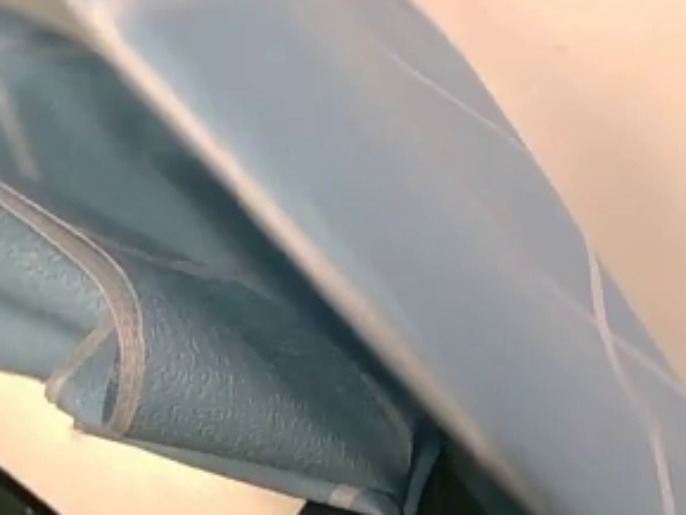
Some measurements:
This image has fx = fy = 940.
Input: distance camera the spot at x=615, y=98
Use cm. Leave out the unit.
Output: 41.6
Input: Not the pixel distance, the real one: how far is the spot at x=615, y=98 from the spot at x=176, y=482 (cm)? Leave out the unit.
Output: 26.1
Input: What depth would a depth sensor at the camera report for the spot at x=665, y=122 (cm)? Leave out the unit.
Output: 41.5
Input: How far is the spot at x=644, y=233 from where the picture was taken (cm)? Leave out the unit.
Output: 41.4
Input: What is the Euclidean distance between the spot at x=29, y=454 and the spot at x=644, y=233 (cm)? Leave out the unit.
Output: 29.3
